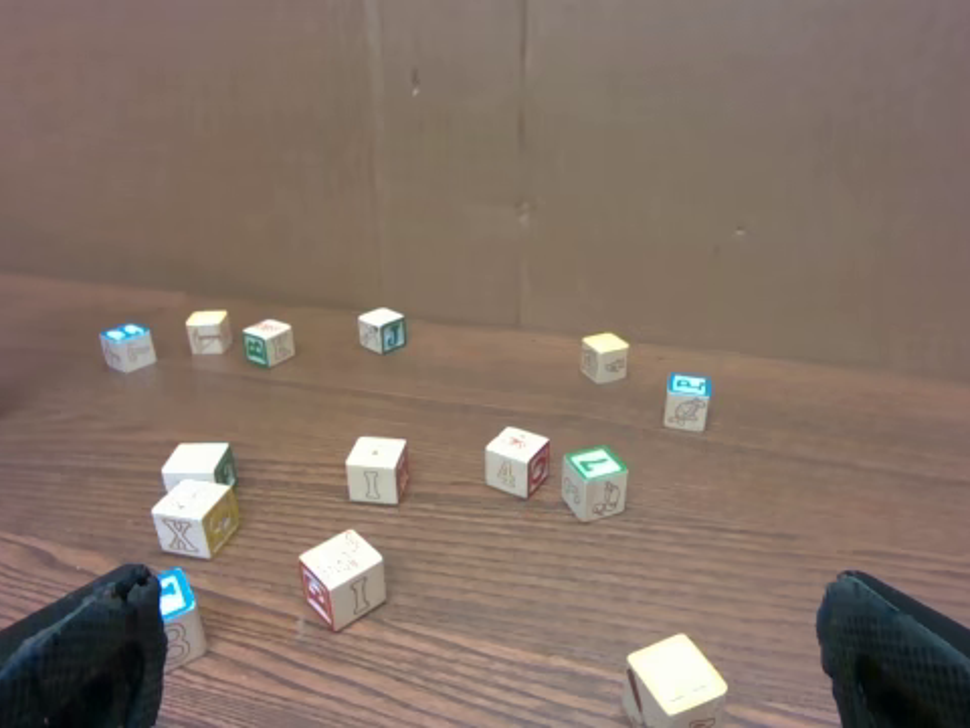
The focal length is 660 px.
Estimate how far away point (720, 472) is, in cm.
43.3
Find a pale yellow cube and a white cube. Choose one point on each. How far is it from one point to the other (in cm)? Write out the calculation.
Pale yellow cube: at (671, 688), depth ≈ 25.3 cm
White cube: at (344, 585), depth ≈ 30.7 cm
Difference in the image plane ≈ 14.2 cm
Depth difference = 30.7 - 25.3 = 5.4 cm
Distance = sqrt(difference in the image plane^2 + depth difference^2) = sqrt(14.2^2 + 5.4^2) = 15.2 cm
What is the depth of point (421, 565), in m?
0.356
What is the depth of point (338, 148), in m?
0.625
